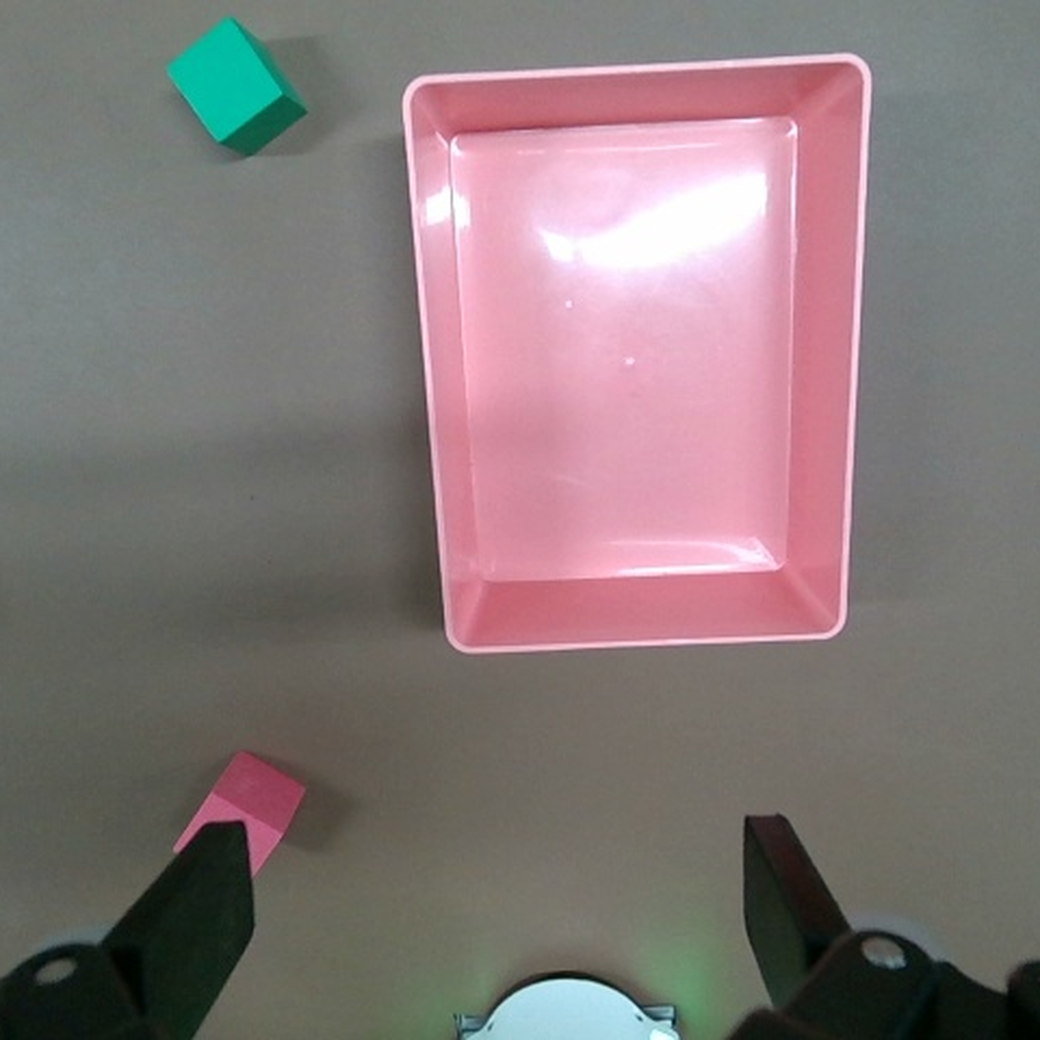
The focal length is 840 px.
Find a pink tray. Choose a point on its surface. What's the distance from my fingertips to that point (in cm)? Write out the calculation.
Where the fingertips would meet: at (498, 828), depth ≈ 16.4 cm
Pink tray: at (839, 326), depth ≈ 47.5 cm
Forward = object depth − fingertip depth = 47.5 − 16.4 = 31.1 cm
Right of the fingertips ≈ 17.3 cm
Down from the fingertips ≈ -17.2 cm
Distance = √(forward² + right² + down²) = √(31.1² + 17.3² + (-17.2)²) = 39.5 cm
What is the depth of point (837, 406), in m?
0.485
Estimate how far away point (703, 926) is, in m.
0.683
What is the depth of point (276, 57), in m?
0.512
